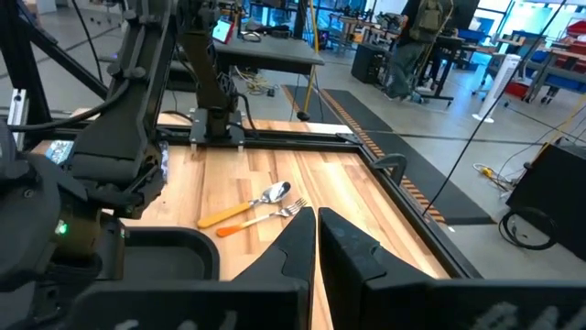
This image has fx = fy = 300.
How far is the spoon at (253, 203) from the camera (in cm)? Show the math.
Actual span ≈ 17.6 cm
Opposite edges: (203, 228), (289, 186)
Span in the image = √((289 − 203)² + (228 − 186)²) = 96 px
Depth = focal length × actual span ÷ span in the image = 300 × 17.6 ÷ 96 = 55.0 cm
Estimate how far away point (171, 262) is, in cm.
40.8
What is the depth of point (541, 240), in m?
1.97
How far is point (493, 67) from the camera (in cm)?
488.4
